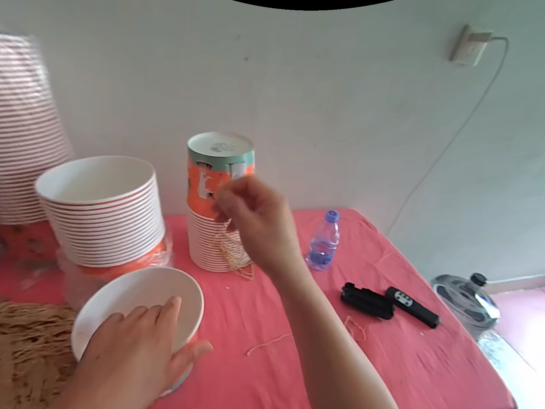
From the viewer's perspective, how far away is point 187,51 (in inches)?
27.16

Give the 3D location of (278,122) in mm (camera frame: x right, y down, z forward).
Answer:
(17, -252, 761)

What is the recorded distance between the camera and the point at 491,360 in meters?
1.235

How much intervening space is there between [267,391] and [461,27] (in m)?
0.932

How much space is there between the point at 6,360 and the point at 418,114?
1.036m

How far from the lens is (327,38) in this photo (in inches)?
25.30

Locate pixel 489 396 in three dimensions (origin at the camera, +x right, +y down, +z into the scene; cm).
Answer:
(37.6, 33.3, 42.8)

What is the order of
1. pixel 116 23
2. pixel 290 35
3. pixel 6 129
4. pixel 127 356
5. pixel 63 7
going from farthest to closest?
pixel 290 35 > pixel 116 23 > pixel 63 7 > pixel 6 129 > pixel 127 356

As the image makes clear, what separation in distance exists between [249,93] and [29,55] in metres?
0.489

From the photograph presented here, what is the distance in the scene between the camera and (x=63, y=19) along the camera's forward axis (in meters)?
0.509

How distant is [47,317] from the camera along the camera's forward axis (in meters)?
0.417

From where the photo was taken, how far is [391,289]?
0.586 m

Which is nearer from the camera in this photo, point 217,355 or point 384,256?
point 217,355

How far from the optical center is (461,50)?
25.84 inches

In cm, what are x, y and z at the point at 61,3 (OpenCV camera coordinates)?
(-42.5, -40.6, 49.9)

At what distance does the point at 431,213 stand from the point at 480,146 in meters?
0.343

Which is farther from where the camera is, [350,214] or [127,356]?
[350,214]

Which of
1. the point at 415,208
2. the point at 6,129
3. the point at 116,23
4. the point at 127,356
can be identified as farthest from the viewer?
the point at 415,208

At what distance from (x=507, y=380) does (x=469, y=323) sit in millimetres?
522

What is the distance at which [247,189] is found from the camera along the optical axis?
30.9 centimetres

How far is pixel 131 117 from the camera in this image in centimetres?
66.0

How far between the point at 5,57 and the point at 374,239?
86.0 cm

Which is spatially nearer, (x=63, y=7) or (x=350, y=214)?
(x=63, y=7)
